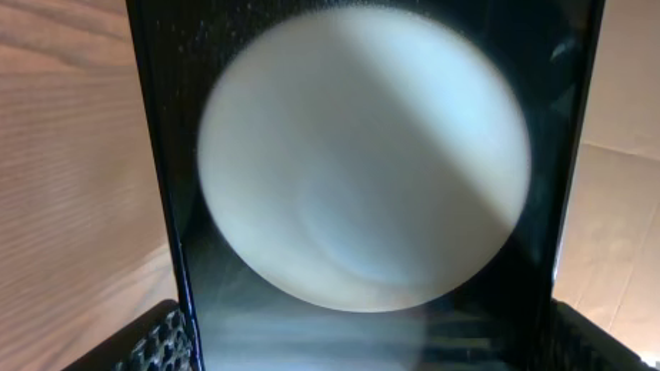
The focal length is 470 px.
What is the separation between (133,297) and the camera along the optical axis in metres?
0.385

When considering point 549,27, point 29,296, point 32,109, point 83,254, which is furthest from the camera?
point 83,254

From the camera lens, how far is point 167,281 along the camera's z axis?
43.4 cm

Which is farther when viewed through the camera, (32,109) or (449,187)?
(32,109)

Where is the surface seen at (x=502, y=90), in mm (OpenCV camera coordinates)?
(28, -15, 73)

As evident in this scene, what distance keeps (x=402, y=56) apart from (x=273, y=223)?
0.121 ft

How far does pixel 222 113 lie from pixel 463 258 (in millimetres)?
50

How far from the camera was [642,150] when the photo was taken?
2.716 feet

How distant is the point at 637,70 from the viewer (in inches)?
31.30

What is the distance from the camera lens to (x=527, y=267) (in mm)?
86

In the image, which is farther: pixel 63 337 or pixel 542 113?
pixel 63 337

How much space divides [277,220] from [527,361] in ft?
0.195

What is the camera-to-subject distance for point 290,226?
0.085 metres

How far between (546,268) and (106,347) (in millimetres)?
77

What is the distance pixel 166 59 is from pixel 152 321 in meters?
0.046

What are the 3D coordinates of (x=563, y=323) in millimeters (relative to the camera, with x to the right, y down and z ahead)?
(43, 26, 84)

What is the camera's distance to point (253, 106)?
77 mm

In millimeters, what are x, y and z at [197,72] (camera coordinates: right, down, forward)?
(-21, -18, 76)

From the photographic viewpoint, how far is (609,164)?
2.797 feet

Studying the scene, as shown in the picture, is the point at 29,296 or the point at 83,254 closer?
the point at 29,296

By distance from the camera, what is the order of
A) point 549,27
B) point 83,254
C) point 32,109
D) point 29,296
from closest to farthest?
point 549,27
point 32,109
point 29,296
point 83,254

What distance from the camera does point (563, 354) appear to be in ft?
0.271

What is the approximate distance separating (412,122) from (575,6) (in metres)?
0.031
